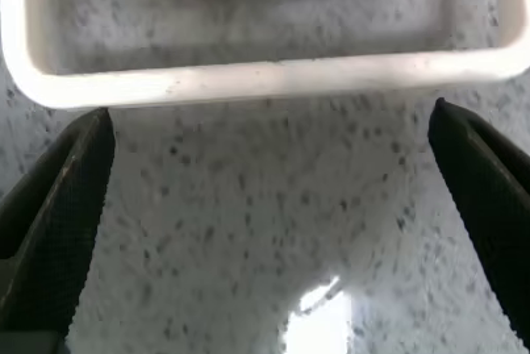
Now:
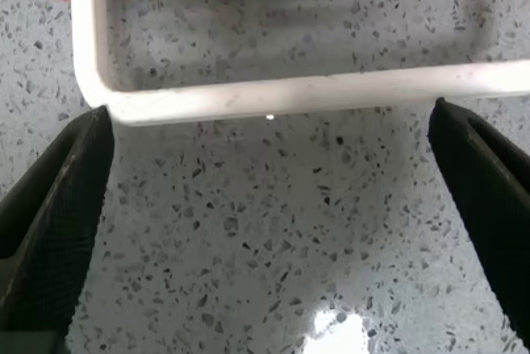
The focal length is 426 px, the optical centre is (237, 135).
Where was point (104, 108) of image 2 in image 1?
on the gripper
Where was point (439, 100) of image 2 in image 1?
on the gripper
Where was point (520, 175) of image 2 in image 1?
on the gripper
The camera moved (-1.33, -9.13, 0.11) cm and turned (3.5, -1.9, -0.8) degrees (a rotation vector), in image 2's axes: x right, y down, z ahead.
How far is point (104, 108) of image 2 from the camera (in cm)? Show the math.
Same point in image 1: it moves with the camera, so can't triangulate
Depth by eye ≈ 11.2 cm
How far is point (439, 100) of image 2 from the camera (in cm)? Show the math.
Same point in image 1: it moves with the camera, so can't triangulate
Depth by eye ≈ 11.7 cm
